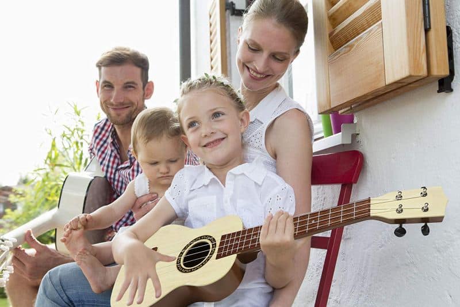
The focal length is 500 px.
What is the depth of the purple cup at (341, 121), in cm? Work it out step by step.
Edge pixels: (331, 121), (353, 121)
Actual size ≈ 7.6 cm
Apparent size = 353 - 331 = 22 px
Distance = focal length * actual size / apparent size = 500 * 7.6 / 22 = 172.7 cm
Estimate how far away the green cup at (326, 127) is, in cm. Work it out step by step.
Edge pixels: (325, 114), (328, 136)
Actual size ≈ 8.0 cm
Apparent size = sqrt((328 - 325)^2 + (136 - 114)^2) = 22 px
Distance = focal length * actual size / apparent size = 500 * 8.0 / 22 = 181.8 cm
